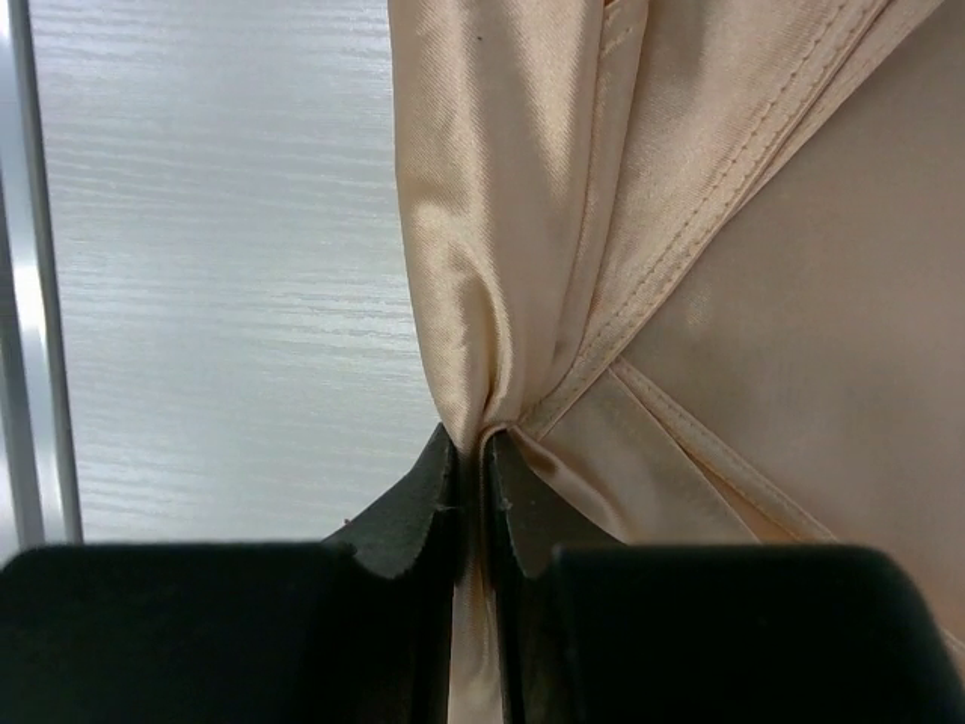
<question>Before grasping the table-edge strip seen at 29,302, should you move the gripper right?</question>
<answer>No</answer>
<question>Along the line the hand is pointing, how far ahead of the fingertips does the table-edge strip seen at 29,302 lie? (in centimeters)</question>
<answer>The table-edge strip seen at 29,302 is 4.8 cm ahead.</answer>
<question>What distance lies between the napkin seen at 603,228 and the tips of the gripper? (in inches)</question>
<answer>Around 2.4 in, I'd say.</answer>
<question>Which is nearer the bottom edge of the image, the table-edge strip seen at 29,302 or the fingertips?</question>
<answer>The fingertips are closer to the bottom edge than the table-edge strip seen at 29,302.</answer>
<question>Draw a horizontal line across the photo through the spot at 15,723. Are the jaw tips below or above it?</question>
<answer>The jaw tips appear above the spot at 15,723 in the photo.</answer>
